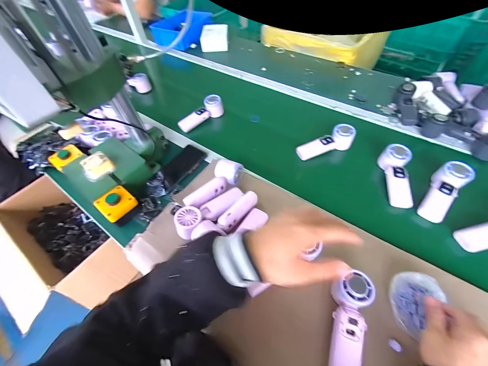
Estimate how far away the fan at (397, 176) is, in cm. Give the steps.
Endpoints: (394, 143), (395, 207)
True size ≈ 16.3 cm
Apparent size = sqrt((395 - 394)^2 + (207 - 143)^2) = 64 px
Focal length ≈ 210 px
Distance = focal length * true size / apparent size = 210 * 16.3 / 64 = 53.5 cm
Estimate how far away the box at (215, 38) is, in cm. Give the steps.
Endpoints: (214, 24), (214, 52)
True size ≈ 13.8 cm
Apparent size = 52 - 24 = 28 px
Distance = focal length * true size / apparent size = 210 * 13.8 / 28 = 103.5 cm
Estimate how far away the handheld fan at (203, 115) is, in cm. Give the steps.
Endpoints: (177, 124), (222, 102)
True size ≈ 16.6 cm
Apparent size = sqrt((222 - 177)^2 + (124 - 102)^2) = 50 px
Distance = focal length * true size / apparent size = 210 * 16.6 / 50 = 69.7 cm
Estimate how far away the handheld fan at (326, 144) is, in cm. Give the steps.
Endpoints: (300, 159), (355, 129)
True size ≈ 17.9 cm
Apparent size = sqrt((355 - 300)^2 + (159 - 129)^2) = 63 px
Distance = focal length * true size / apparent size = 210 * 17.9 / 63 = 59.7 cm
